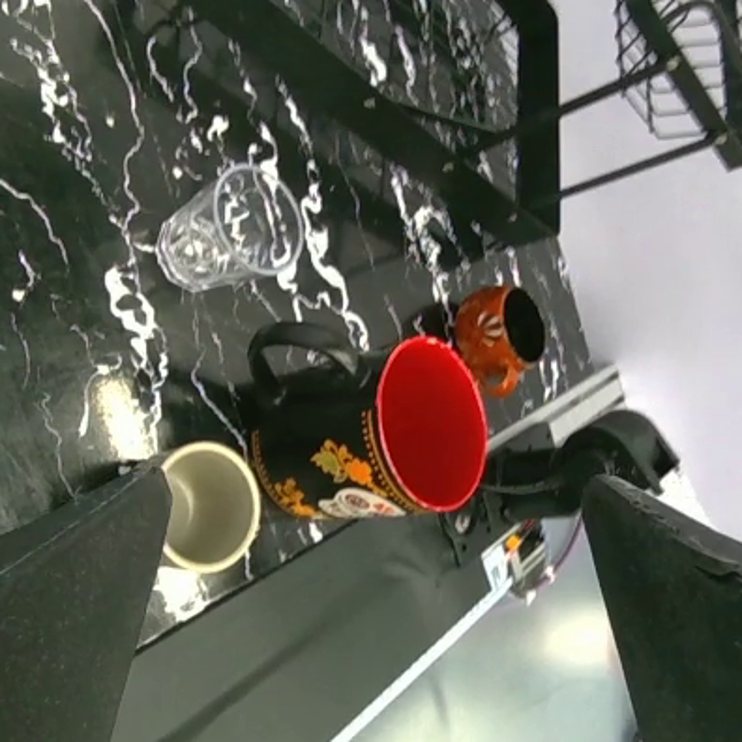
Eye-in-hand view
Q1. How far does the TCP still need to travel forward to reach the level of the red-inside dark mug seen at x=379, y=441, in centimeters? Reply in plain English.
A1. For the fingertips to be even with the red-inside dark mug seen at x=379, y=441, the arm must advance 15.1 centimeters.

